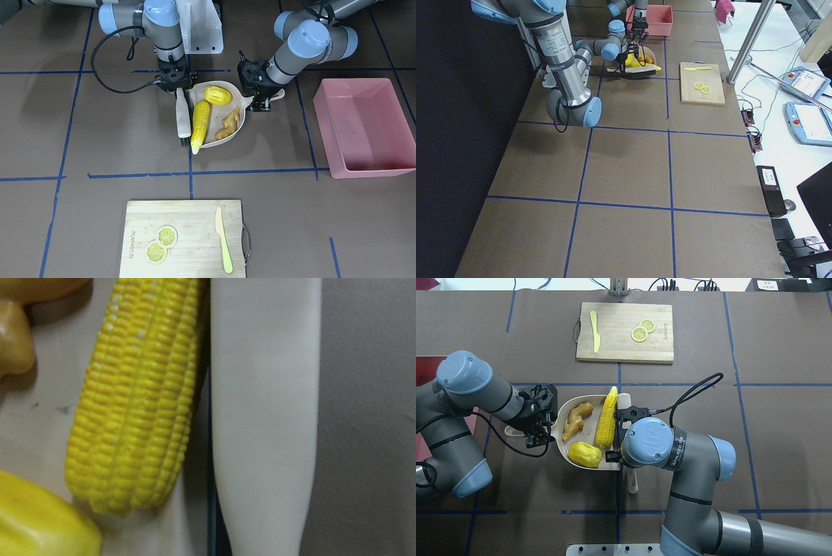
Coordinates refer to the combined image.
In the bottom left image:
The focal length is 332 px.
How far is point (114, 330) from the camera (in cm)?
14.5
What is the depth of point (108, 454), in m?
0.143
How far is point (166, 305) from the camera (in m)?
0.142
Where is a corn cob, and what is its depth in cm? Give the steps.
Position in the image: (137, 399)
Endpoints: (90, 362), (197, 388)
Size in pixels = √((197 − 90)² + (388 − 362)²) = 110 px
Actual size ≈ 4.9 cm
Distance = focal length × actual size / size in pixels = 332 × 4.9 / 110 = 14.8 cm
